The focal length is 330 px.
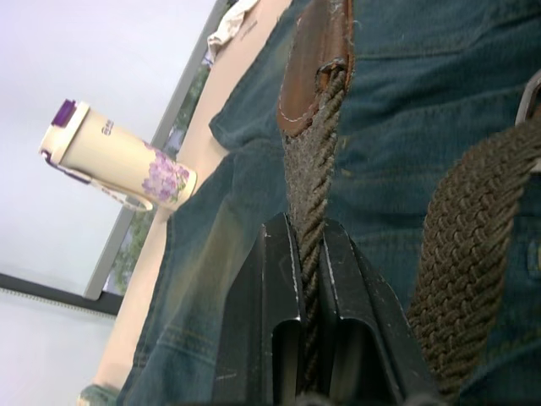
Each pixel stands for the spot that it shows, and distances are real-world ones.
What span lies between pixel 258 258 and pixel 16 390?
2.275 feet

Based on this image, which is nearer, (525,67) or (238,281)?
(238,281)

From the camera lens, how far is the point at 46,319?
59.0cm

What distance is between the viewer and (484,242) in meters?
0.094

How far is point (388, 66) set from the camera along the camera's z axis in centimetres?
23.8

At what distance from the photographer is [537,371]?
0.103 meters

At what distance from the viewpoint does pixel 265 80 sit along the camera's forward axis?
411mm

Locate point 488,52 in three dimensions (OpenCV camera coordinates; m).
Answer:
(0.112, -0.077, 0.168)

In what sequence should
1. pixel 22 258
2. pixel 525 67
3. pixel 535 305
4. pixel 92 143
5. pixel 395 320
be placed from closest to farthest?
pixel 395 320
pixel 535 305
pixel 525 67
pixel 92 143
pixel 22 258

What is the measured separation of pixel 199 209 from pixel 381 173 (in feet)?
0.773

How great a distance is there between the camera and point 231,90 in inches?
20.39

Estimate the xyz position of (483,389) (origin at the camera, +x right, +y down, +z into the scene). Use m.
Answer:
(0.073, 0.064, 0.112)

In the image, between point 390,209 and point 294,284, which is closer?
point 294,284

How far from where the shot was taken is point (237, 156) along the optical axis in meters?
0.342

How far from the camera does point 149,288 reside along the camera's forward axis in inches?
17.05

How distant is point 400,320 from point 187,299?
263 mm

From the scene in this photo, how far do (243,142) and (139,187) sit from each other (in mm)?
162

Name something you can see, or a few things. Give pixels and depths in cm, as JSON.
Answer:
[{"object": "dark brown braided belt", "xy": [308, 194], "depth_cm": 7.5}]
